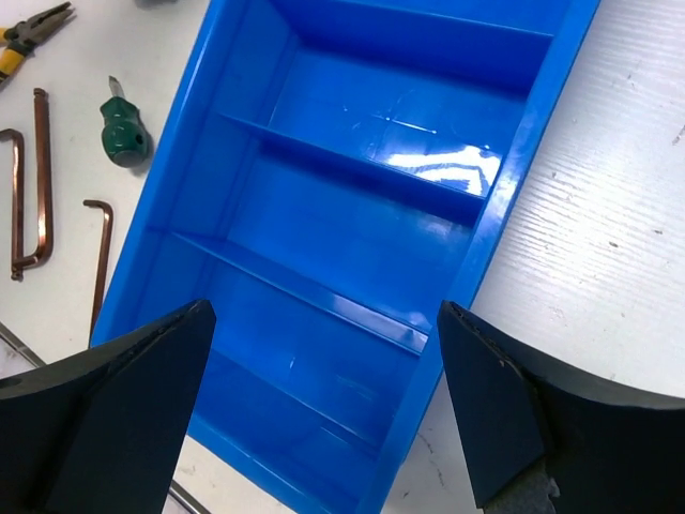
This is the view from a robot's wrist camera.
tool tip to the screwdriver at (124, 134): 286 mm
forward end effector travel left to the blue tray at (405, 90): 183 mm
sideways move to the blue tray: right: 46 mm
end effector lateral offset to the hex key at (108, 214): left: 207 mm
